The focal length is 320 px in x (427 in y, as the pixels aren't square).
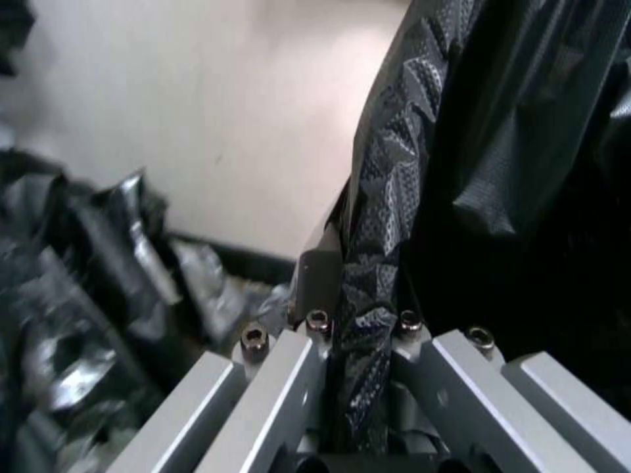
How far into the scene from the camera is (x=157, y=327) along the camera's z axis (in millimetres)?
340

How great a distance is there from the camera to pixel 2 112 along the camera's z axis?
404 millimetres

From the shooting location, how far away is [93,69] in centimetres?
38.0

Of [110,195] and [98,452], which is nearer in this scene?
[98,452]

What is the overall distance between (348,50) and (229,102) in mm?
154

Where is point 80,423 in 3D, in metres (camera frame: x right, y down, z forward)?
(-0.179, 0.105, 0.240)

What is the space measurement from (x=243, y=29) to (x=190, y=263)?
0.717 feet

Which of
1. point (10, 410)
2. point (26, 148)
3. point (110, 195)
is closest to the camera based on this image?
point (10, 410)

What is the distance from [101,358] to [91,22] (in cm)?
28.4

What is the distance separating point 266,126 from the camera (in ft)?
1.380

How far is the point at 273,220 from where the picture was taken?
498 mm

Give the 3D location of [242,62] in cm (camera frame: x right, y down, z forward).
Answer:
(-8.9, -15.7, 37.9)

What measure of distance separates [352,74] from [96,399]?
35.5cm

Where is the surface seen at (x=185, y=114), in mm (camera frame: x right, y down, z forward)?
(-169, -119, 411)

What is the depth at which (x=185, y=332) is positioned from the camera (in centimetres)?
38.8

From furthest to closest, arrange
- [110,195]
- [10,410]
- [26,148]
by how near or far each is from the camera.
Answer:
[26,148] > [110,195] > [10,410]

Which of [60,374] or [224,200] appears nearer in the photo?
[60,374]

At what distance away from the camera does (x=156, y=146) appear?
17.03 inches

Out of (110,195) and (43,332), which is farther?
(110,195)

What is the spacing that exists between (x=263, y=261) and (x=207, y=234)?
96 millimetres

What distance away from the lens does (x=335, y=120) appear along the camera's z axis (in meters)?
0.418

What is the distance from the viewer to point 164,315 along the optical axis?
351 mm

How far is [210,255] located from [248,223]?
84 millimetres
